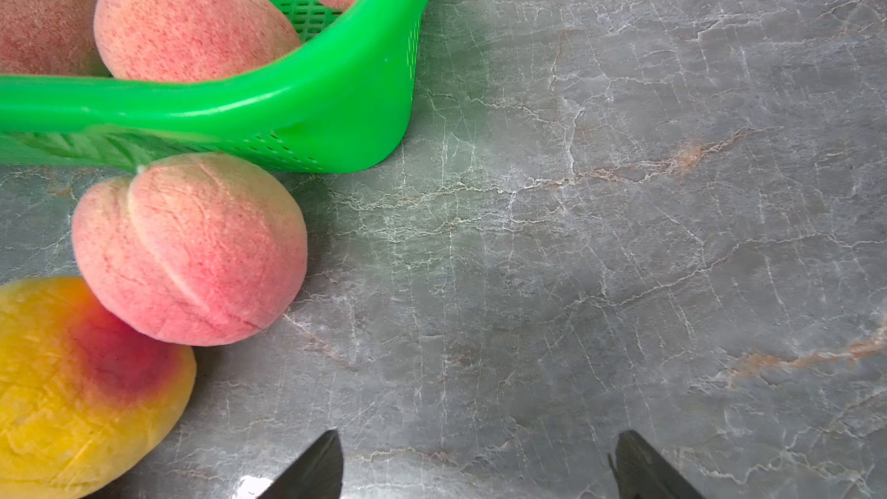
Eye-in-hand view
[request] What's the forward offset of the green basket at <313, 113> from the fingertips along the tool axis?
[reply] 4.3cm from the fingertips.
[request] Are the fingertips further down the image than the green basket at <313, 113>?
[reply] Yes.
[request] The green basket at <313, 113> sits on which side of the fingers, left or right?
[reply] left
